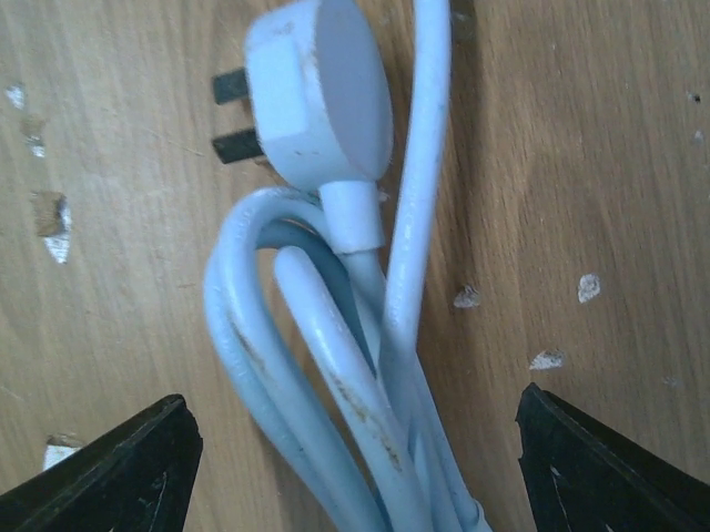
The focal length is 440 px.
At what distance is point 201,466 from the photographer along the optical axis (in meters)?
0.117

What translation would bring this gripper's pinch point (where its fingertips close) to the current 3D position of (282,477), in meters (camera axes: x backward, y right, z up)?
(-0.021, -0.021, -0.024)

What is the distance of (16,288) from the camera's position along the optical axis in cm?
11.3

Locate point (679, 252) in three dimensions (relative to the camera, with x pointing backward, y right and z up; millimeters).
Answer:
(-108, 81, 4)

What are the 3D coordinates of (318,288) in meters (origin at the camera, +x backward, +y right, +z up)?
(-0.074, -0.006, -0.004)

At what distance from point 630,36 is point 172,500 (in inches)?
5.63

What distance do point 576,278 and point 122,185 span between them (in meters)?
0.117

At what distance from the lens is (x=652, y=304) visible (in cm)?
11.0

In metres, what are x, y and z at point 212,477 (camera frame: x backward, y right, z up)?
(-0.118, -0.039, -0.057)

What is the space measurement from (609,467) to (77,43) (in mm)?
141

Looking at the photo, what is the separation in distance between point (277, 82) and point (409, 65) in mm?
45

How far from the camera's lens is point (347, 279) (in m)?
0.089

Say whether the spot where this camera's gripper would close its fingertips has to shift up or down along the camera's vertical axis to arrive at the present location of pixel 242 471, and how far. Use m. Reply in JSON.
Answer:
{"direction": "down", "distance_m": 0.023}

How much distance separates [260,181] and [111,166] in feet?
0.124

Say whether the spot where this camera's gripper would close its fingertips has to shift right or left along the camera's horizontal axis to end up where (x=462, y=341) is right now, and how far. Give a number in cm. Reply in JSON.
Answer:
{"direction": "right", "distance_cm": 2.7}

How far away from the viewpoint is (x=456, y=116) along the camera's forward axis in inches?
4.15

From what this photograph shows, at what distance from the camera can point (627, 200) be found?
0.351 ft

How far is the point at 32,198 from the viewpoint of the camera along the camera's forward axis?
0.360 ft

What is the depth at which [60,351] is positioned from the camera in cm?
11.4

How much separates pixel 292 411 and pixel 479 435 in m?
0.062

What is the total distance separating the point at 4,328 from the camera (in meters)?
0.114

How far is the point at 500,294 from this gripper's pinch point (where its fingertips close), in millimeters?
47
